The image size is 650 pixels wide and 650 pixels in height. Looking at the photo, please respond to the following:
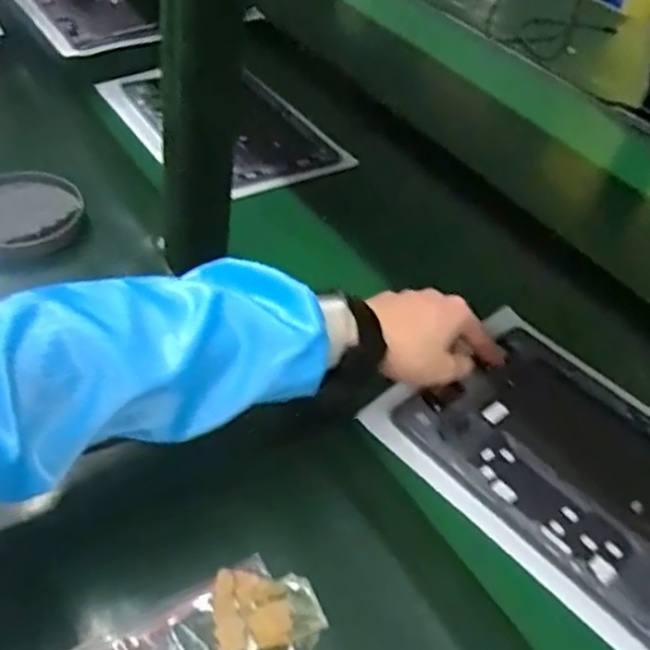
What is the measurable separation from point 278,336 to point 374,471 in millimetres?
159

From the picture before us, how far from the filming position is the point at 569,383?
61.8 centimetres

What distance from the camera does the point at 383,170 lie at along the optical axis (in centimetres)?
81.1

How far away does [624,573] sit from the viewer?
1.619 ft

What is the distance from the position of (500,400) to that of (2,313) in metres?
0.392

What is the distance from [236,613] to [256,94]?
609 mm

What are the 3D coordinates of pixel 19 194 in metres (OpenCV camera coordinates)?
(-0.294, -0.126, 0.682)

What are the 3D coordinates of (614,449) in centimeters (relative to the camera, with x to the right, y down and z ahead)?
(22.4, 9.7, 57.3)

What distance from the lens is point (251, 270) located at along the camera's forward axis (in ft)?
1.498

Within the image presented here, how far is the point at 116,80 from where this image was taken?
2.934 feet

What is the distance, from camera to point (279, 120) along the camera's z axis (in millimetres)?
840

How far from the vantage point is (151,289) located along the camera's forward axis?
429 millimetres

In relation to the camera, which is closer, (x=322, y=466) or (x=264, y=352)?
(x=264, y=352)

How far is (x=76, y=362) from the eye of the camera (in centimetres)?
36.8

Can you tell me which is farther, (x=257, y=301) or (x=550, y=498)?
(x=550, y=498)

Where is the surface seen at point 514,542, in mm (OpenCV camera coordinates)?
(129, 148, 501)

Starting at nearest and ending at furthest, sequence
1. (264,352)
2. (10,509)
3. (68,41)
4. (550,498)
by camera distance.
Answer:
1. (264,352)
2. (10,509)
3. (550,498)
4. (68,41)

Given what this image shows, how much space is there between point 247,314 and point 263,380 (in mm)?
40

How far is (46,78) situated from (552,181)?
0.724 meters

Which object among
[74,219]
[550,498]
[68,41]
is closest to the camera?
[550,498]

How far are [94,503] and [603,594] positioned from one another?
13.50 inches

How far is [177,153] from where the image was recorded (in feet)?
2.198
